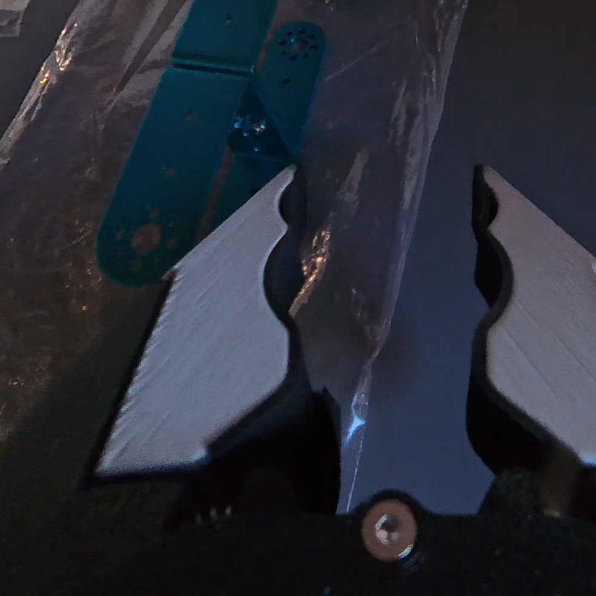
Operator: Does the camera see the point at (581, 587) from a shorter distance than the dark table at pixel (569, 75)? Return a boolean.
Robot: true
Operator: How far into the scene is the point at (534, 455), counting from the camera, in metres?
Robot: The camera is 0.067 m from the point at (534, 455).
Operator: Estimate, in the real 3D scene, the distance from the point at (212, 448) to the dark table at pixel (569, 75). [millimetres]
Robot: About 187 mm, straight-line.
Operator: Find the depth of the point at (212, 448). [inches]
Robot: The depth is 2.8 in.
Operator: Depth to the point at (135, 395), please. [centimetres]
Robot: I'd estimate 7.9 cm.
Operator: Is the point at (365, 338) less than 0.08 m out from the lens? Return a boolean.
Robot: false
